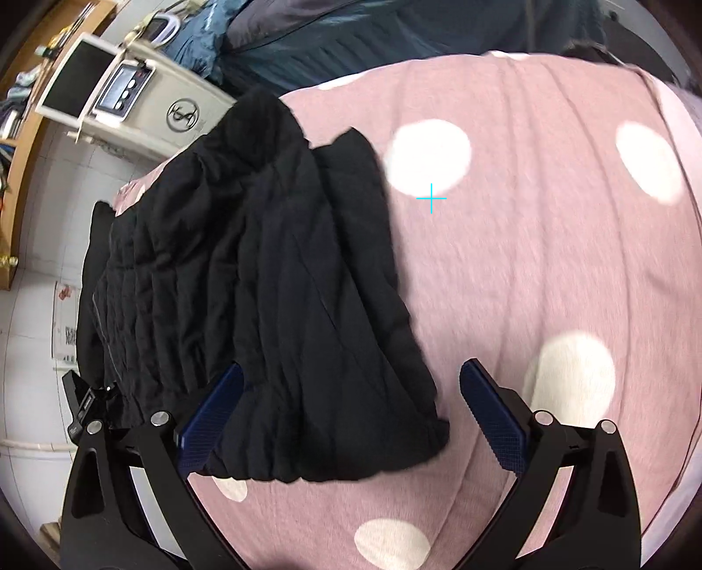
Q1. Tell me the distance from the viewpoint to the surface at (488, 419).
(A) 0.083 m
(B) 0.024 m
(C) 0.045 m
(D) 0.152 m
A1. A

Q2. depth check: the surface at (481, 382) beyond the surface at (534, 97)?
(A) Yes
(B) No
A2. B

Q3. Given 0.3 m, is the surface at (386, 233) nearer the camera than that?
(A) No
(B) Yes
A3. B

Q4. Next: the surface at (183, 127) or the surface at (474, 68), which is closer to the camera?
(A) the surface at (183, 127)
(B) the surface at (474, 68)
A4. B

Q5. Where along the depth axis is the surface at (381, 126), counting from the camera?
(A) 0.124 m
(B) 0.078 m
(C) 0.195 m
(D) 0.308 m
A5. C

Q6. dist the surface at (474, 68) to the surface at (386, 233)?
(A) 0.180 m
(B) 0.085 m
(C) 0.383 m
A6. A

